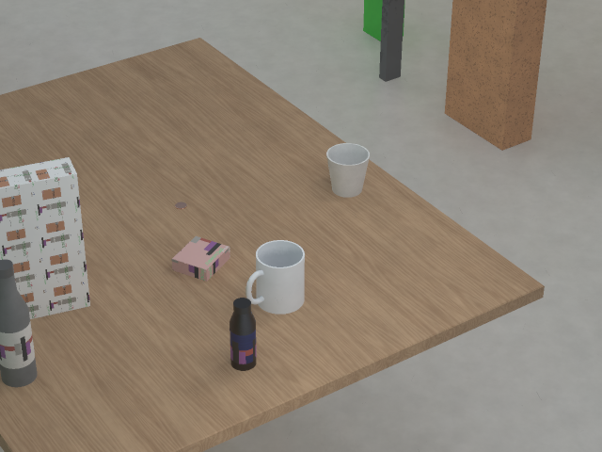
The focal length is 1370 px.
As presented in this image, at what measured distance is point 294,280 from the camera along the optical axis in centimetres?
243.2

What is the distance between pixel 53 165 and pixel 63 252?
0.526 feet

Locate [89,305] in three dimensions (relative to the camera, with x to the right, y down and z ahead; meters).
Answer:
(-0.382, 0.144, 2.478)

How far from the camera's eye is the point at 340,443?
319.4 centimetres

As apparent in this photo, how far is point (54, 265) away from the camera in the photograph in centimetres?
240.3

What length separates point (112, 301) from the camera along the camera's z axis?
2491mm

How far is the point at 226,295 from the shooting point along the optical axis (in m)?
2.51

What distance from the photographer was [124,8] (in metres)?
5.15

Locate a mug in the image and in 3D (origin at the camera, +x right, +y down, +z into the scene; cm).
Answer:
[278,277], at (-3.9, 9.1, 241.7)

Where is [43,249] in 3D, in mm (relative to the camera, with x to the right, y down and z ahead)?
(-447, 40, 2377)

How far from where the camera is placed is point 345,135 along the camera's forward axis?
4.38m

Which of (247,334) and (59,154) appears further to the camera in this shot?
(59,154)

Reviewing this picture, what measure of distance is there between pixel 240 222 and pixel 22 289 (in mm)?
492

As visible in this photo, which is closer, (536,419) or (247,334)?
(247,334)

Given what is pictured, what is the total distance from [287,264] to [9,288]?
0.54m

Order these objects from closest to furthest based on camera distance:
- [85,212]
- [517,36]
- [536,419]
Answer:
[85,212] < [536,419] < [517,36]

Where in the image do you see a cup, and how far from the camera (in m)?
[347, 169], 2.734 m

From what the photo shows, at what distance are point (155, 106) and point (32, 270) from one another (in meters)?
0.80

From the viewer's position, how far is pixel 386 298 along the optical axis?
98.52 inches
